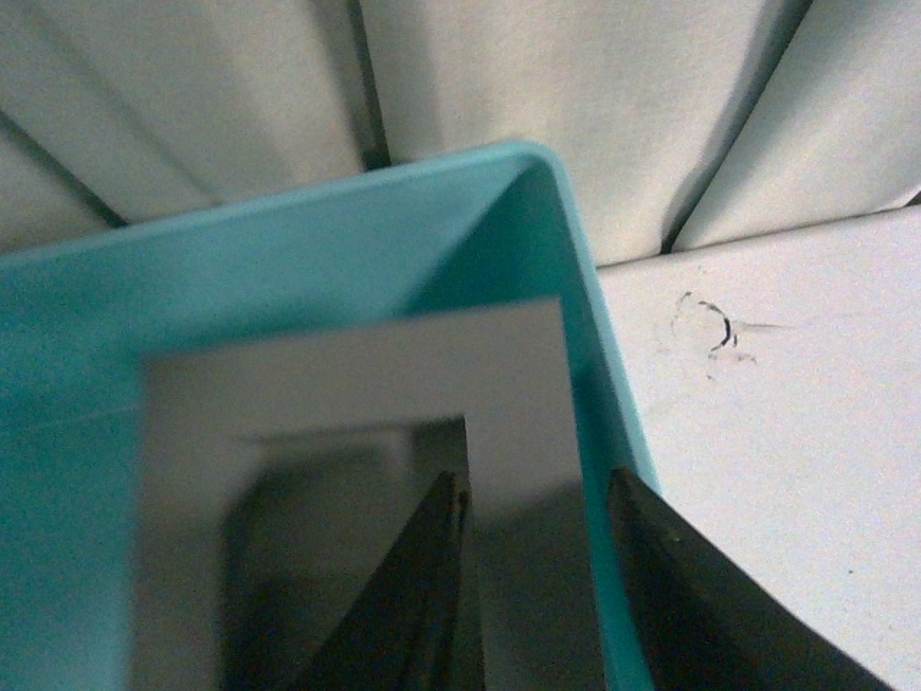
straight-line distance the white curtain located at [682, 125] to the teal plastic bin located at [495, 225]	0.066 m
